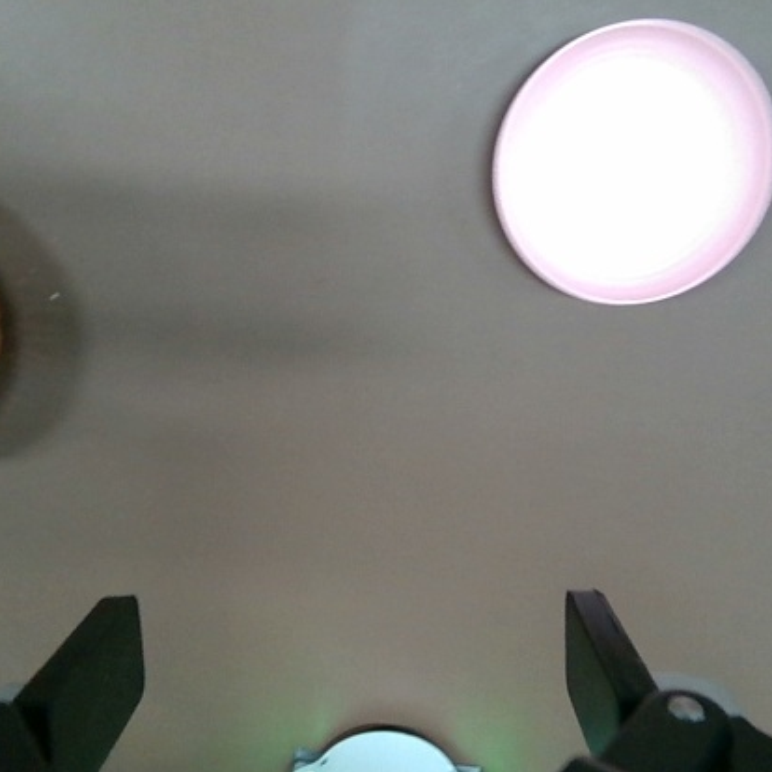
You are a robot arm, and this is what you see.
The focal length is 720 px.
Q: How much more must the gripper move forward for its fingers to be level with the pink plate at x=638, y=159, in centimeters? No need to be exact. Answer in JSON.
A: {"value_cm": 38}
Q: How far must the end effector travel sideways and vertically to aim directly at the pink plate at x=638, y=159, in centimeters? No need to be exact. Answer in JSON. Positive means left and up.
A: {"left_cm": -19, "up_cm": 15}
